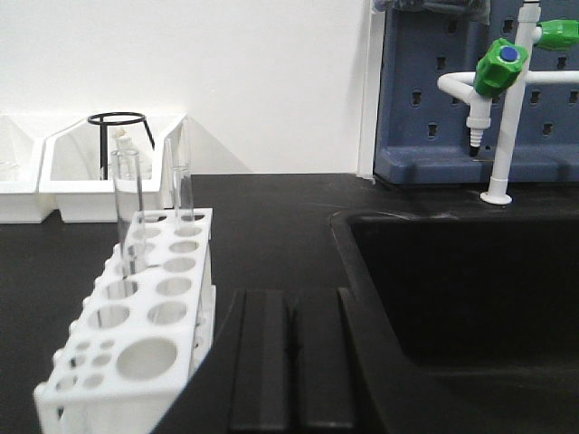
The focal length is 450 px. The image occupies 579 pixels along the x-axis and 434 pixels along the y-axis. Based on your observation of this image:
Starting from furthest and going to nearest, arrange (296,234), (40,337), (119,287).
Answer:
(296,234)
(40,337)
(119,287)

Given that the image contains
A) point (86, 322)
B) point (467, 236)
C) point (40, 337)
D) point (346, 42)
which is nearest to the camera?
point (86, 322)

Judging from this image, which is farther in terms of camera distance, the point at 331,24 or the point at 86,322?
the point at 331,24

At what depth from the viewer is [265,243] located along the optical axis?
56.9 centimetres

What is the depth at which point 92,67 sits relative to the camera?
751 mm

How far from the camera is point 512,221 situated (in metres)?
0.650

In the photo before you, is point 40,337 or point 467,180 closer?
point 40,337

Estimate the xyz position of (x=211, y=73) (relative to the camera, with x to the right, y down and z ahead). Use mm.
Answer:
(-133, -222, 763)

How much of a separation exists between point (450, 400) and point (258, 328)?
0.132 ft

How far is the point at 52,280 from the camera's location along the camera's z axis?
487 mm

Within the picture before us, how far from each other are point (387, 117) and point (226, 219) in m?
0.339

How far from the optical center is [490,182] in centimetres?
69.9

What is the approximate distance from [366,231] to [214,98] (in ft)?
1.170

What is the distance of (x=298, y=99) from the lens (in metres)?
0.786

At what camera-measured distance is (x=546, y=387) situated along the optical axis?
0.698 m

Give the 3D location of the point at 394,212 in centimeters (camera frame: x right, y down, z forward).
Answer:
(15.4, 1.3, 65.8)

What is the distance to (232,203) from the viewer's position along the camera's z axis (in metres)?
0.691

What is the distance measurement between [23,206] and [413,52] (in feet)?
2.060

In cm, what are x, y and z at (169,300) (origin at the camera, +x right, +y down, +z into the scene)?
(-7.6, 6.1, 28.4)

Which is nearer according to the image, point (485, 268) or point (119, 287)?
point (119, 287)

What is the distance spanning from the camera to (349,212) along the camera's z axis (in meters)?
0.657

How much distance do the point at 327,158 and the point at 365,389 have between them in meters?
0.761

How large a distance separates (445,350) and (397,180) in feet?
0.923
